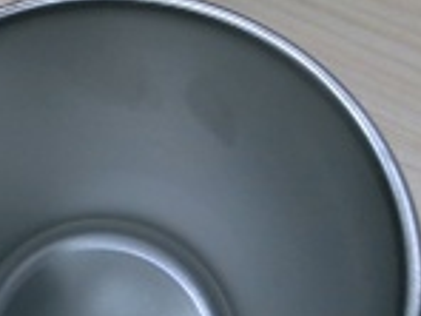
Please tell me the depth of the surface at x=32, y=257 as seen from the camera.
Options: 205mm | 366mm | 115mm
115mm
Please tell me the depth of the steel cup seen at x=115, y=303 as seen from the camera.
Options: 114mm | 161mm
114mm
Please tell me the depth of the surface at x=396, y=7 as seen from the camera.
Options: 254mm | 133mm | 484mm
254mm
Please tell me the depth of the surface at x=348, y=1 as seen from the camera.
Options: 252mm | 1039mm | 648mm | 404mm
252mm
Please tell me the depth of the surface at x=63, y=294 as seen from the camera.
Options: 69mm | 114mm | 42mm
114mm
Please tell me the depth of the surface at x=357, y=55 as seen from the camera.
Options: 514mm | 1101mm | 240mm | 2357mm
240mm
